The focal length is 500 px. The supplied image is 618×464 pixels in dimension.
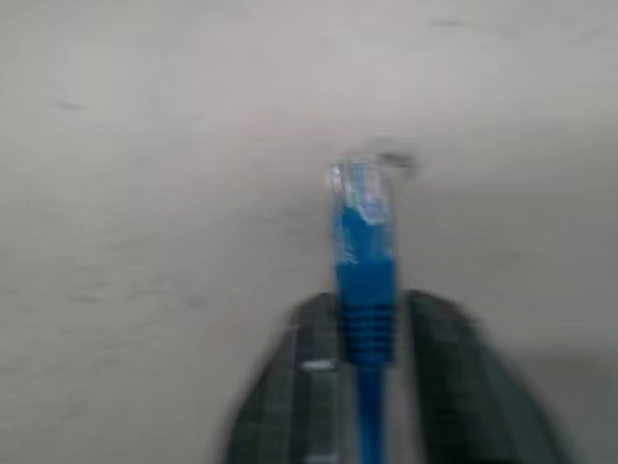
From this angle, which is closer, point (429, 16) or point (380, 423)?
point (380, 423)

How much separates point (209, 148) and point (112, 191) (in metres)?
0.02

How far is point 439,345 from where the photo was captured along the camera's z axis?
0.254 feet

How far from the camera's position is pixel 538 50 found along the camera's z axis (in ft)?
0.37

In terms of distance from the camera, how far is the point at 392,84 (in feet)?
0.36

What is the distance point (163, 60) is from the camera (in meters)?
0.11

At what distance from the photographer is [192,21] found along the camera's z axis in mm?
113

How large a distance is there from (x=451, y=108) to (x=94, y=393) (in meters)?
0.10

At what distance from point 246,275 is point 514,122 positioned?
0.221 feet

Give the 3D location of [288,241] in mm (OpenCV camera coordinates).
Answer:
(-4, 2, 104)

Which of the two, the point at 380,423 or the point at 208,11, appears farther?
the point at 208,11

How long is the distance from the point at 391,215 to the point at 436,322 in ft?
0.10

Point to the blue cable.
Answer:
(361, 237)

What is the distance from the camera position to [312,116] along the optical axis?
0.11 metres

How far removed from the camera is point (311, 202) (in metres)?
0.11

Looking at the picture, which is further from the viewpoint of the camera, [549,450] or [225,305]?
[225,305]

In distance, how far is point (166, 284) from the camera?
3.98 inches

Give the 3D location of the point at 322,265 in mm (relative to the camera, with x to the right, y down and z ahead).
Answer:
(3, 7, 104)
